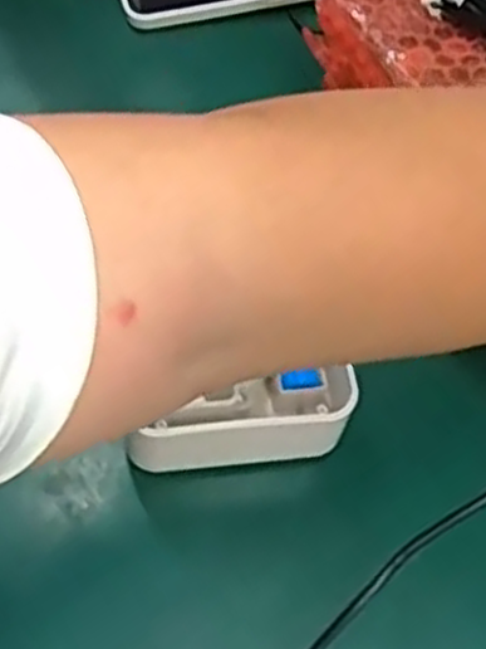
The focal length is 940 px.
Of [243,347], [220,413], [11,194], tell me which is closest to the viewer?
[11,194]

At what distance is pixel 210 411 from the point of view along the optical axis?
0.387 metres

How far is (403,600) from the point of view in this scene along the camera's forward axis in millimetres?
401

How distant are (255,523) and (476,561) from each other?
99 millimetres

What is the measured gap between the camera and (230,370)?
0.269 metres

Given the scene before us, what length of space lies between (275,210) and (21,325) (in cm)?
6.8

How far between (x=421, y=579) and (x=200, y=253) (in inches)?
8.92

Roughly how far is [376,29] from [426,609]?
0.259 metres

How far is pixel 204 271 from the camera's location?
233 mm

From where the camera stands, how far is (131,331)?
0.229 meters

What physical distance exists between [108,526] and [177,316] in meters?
0.213

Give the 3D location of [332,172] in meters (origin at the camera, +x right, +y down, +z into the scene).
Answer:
(0.023, -0.039, 0.239)

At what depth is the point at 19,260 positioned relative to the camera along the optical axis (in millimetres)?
214

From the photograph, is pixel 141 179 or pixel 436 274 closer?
pixel 141 179

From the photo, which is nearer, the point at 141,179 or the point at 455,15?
the point at 141,179

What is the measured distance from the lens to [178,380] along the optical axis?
0.846 ft

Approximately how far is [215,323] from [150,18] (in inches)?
14.16

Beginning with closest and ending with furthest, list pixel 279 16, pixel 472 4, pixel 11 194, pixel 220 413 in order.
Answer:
pixel 11 194, pixel 220 413, pixel 472 4, pixel 279 16

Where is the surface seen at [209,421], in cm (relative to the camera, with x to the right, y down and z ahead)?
(-1.4, 3.8, 38.5)

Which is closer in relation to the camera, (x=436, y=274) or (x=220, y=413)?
(x=436, y=274)

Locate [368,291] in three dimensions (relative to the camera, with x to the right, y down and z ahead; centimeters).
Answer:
(3.4, -1.0, 26.1)

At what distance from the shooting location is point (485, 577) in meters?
0.406

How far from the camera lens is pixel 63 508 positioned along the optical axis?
414 mm
